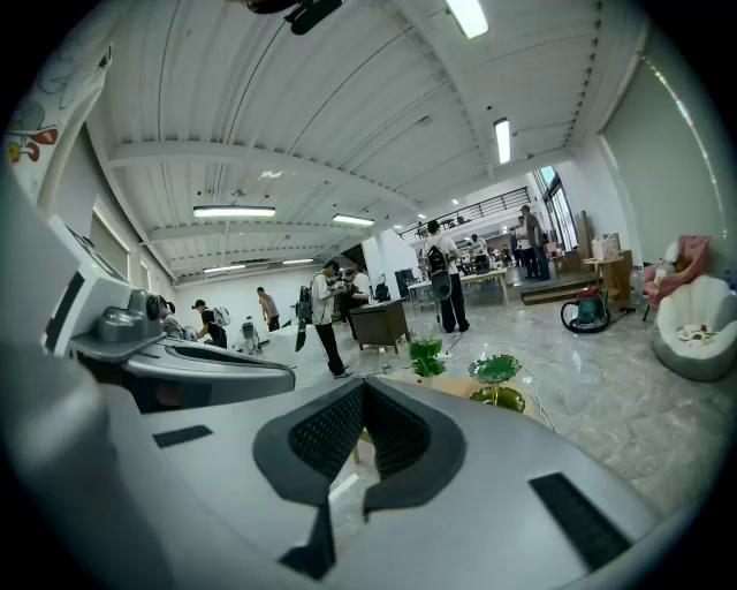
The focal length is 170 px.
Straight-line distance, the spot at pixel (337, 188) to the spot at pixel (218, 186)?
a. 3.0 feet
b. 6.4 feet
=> b.
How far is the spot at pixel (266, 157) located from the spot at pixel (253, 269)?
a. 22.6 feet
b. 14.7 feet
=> b.
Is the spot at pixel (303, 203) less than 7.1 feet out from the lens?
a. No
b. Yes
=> a.
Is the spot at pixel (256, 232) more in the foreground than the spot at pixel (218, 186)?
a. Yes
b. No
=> b.
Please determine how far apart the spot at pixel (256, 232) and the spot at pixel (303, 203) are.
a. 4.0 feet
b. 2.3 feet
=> a.
